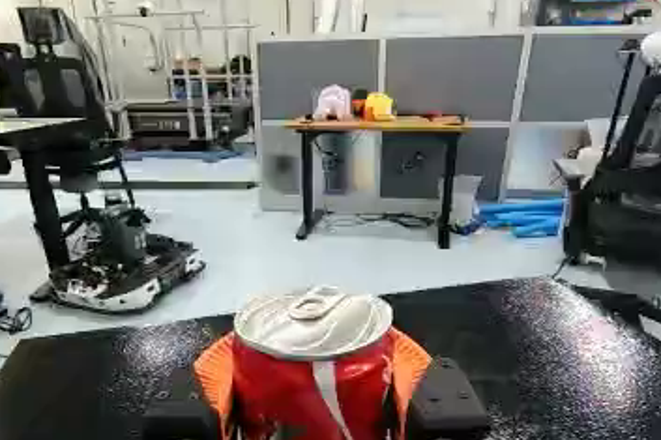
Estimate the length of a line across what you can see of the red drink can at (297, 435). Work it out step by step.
Actual span ≈ 4.9 cm
Edges: (242, 435), (384, 435)
Apparent span = 384 - 242 = 142 px
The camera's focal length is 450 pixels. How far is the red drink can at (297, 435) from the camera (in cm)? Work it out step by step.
Distance from the camera = focal length * actual span / apparent span = 450 * 4.9 / 142 = 15.5 cm
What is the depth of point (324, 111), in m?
2.540
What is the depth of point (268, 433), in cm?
14.9
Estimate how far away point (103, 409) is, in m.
0.272
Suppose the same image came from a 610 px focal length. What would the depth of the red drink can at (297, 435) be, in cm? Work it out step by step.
Distance from the camera = focal length * actual span / apparent span = 610 * 4.9 / 142 = 21.0 cm
